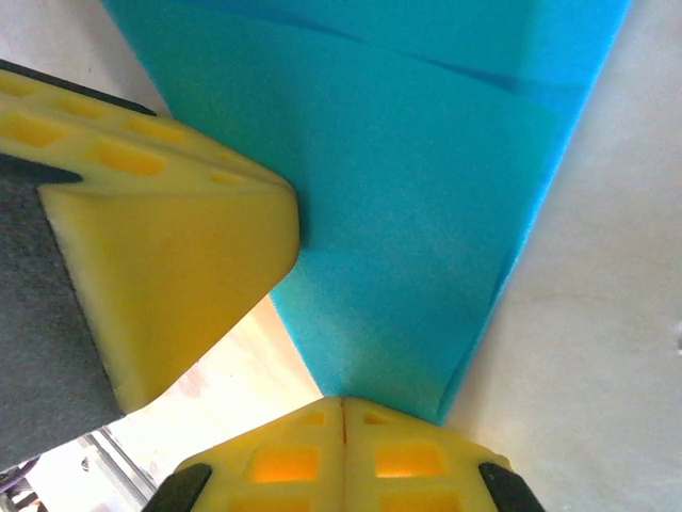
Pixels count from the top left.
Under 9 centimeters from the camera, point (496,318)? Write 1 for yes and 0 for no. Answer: 1
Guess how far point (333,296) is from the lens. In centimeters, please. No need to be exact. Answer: 8 centimeters.
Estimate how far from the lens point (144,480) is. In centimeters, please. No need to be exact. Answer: 23 centimeters.
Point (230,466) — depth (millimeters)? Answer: 63 millimeters.
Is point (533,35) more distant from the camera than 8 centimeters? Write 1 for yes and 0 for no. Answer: 0
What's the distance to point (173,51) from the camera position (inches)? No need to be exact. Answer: 3 inches.
